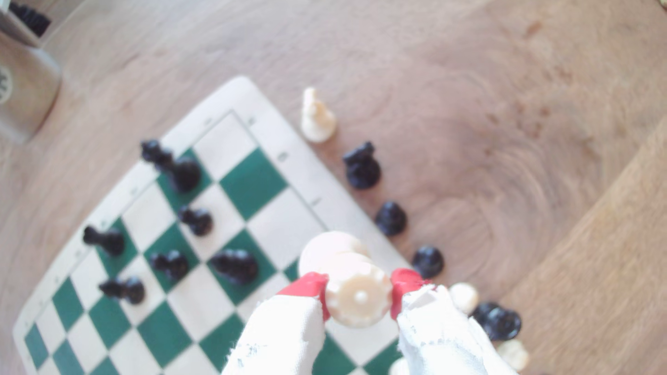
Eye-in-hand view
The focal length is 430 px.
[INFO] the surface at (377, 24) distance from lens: 0.295m.
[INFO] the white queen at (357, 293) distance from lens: 0.107m.
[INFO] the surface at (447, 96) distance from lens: 0.273m.
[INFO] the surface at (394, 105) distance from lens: 0.275m.
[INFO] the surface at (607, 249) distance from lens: 0.232m.
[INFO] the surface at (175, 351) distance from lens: 0.244m.
